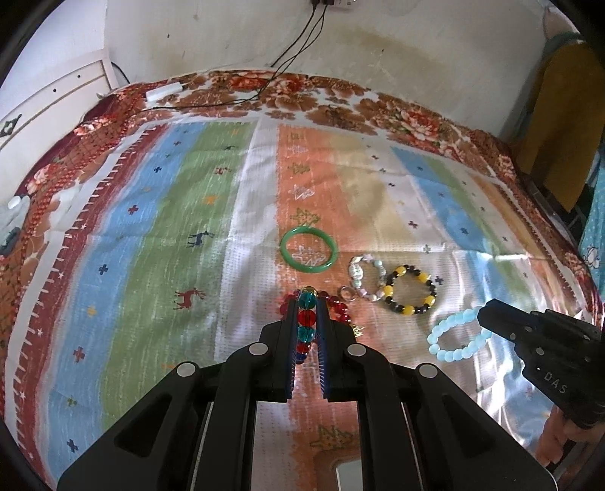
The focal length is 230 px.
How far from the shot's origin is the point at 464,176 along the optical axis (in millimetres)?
632

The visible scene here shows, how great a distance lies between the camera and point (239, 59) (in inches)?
25.97

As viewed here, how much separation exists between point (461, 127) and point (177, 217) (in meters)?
1.21

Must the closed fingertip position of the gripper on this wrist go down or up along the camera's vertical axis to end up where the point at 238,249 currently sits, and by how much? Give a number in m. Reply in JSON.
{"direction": "up", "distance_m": 0.035}

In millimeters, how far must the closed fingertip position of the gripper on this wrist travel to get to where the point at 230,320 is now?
124

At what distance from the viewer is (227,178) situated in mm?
366

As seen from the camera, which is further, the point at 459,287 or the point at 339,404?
the point at 459,287

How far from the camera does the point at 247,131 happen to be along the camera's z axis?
1.605 feet

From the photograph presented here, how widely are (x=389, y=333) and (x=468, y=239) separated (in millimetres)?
294

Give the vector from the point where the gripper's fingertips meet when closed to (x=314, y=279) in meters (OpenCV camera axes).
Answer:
(0.010, 0.001, 0.147)

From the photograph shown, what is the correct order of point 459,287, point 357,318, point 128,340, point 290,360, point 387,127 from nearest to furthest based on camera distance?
point 290,360 → point 128,340 → point 357,318 → point 459,287 → point 387,127

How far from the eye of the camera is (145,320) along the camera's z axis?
195 millimetres

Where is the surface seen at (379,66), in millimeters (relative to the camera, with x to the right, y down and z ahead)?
(302, -758, 707)

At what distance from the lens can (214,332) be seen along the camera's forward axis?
208 millimetres

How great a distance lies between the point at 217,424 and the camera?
0.145 ft

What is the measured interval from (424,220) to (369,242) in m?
0.15

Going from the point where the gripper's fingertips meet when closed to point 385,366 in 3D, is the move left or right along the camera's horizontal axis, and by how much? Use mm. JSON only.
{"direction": "right", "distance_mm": 27}

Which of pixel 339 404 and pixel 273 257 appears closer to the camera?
pixel 339 404

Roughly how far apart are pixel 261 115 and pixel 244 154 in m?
0.24

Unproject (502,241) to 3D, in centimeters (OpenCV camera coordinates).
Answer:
(48.9, -2.0, 42.9)

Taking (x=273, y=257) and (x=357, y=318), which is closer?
(x=357, y=318)

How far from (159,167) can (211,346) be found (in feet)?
1.16

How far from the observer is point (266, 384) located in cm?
6.6

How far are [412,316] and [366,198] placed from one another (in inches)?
8.80

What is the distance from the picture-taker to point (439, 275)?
1.022 ft

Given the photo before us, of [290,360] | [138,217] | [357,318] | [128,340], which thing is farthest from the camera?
[138,217]

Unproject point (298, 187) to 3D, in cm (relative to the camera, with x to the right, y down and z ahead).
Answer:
(-1.4, -10.6, 38.6)
